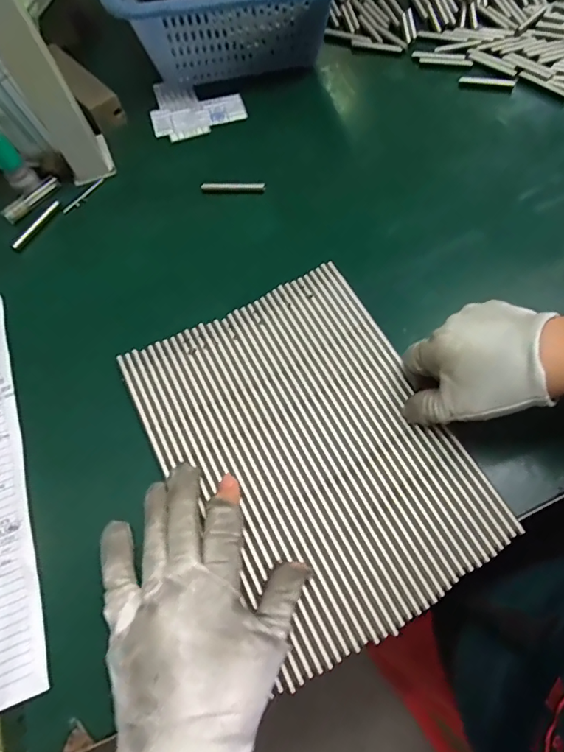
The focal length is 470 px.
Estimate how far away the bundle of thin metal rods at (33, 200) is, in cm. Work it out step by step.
Edge pixels: (5, 218), (58, 179)
Physical span ~ 6.0 cm
Apparent span = sqrt((58 - 5)**2 + (218 - 179)**2) = 66 px
Depth = focal length * physical span / apparent span = 470 * 6.0 / 66 = 42.7 cm
